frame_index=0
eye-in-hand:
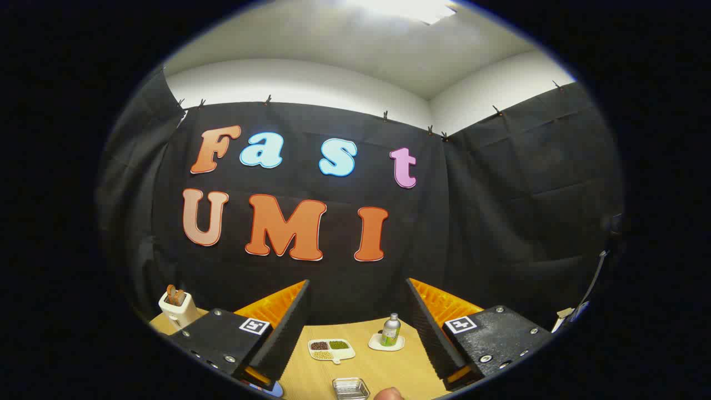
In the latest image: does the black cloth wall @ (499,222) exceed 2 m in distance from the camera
no
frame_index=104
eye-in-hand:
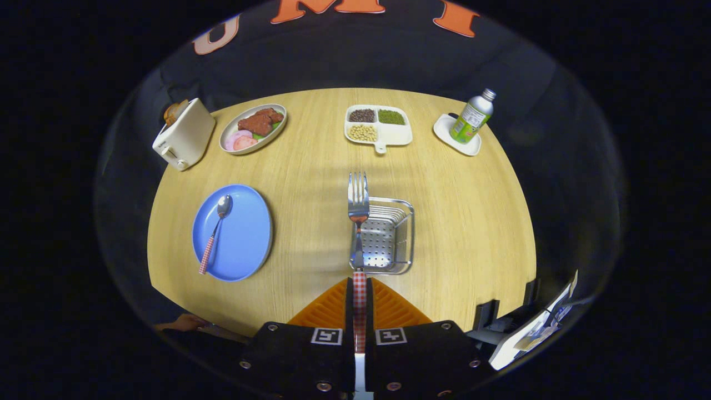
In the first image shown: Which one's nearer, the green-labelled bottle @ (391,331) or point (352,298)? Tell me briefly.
Closer: the green-labelled bottle @ (391,331)
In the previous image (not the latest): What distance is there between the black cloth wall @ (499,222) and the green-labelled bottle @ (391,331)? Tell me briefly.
Estimated: 0.715 m.
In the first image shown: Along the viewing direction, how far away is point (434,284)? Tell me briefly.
It's 0.933 m away.
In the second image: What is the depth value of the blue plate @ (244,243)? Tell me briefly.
About 0.279 m.
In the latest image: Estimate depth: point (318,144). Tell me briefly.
Maybe 0.374 m.
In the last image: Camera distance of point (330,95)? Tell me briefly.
The camera is 0.462 m from point (330,95).
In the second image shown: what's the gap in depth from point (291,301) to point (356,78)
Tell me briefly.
It's 0.242 m deeper.
